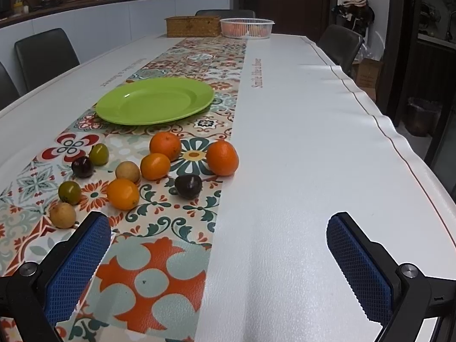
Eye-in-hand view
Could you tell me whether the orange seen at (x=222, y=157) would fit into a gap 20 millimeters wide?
no

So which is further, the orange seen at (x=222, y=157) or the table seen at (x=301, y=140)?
the table

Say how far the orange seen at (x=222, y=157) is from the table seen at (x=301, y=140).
144 millimeters

